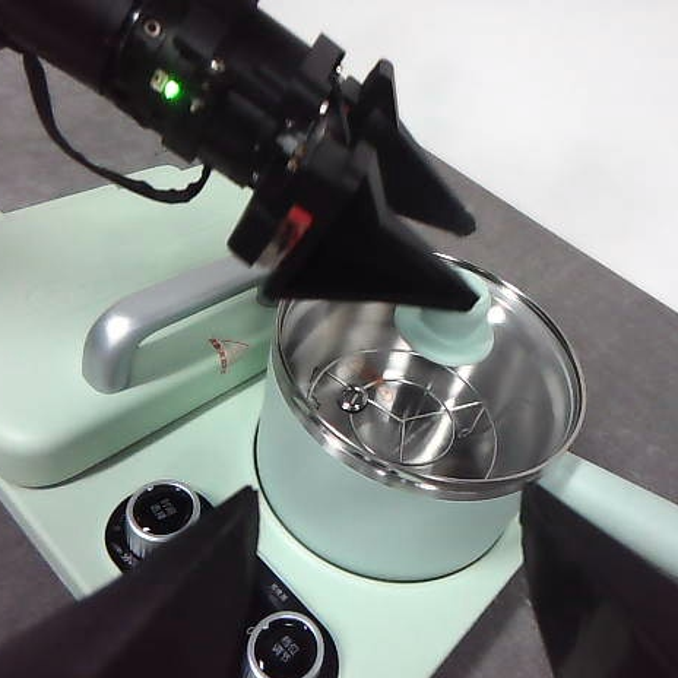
> Estimate the left/right move needed to align the gripper with the lid at (428, 386). Report lengths in centimeters. Answer in JSON. Positive means right.
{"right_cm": 2.3}
> In gripper-forward terms, how far away is the lid at (428, 386) from the tips in centimeters? Answer in JSON.
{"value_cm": 23.9}
